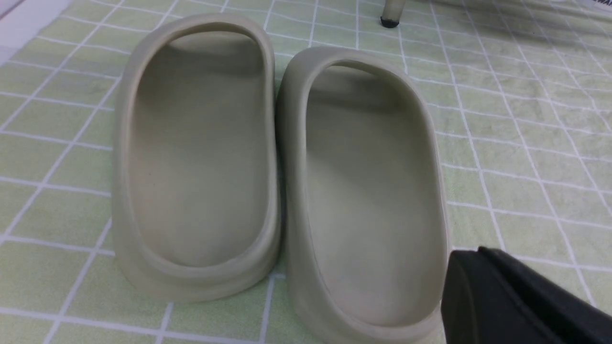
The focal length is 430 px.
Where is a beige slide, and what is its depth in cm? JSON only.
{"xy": [196, 234], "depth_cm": 22.9}
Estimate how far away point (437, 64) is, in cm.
44.0
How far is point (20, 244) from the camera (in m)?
0.23
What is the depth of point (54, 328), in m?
0.20
